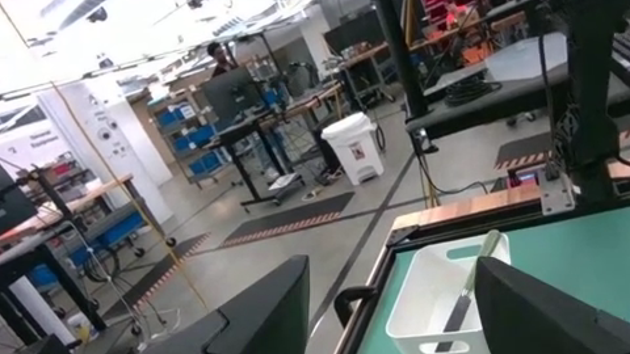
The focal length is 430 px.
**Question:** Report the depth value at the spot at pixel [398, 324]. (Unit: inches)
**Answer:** 19.8

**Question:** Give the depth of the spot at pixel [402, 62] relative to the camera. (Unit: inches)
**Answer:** 42.6

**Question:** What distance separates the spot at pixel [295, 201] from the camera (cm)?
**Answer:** 438.6

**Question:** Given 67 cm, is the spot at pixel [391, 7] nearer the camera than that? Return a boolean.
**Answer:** False

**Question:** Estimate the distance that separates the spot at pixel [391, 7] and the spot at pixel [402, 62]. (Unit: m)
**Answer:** 0.133

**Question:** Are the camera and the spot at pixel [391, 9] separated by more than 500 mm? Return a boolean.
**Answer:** True

